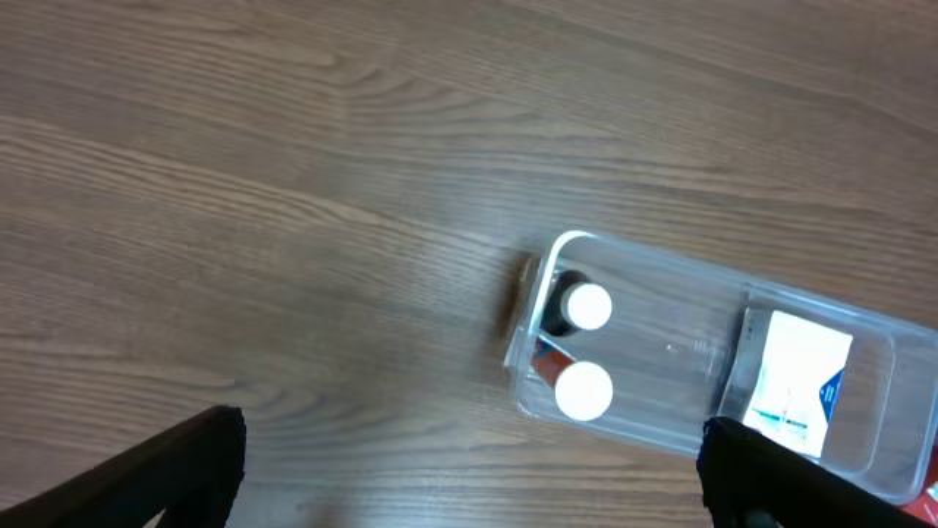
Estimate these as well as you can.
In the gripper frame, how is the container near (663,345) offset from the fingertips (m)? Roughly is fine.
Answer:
0.18 m to the right / 0.18 m down / 0.29 m forward
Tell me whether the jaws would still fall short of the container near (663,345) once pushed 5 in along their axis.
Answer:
Yes
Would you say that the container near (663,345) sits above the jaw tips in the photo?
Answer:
Yes
